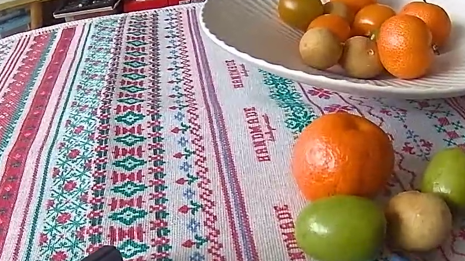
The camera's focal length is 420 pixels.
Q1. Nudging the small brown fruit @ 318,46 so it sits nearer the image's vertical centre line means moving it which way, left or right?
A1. left

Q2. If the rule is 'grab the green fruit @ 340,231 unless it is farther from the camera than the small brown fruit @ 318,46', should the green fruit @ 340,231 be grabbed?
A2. yes

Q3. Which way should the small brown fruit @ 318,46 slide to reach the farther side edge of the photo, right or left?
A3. left

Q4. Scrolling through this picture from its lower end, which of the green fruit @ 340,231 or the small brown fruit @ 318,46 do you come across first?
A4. the green fruit

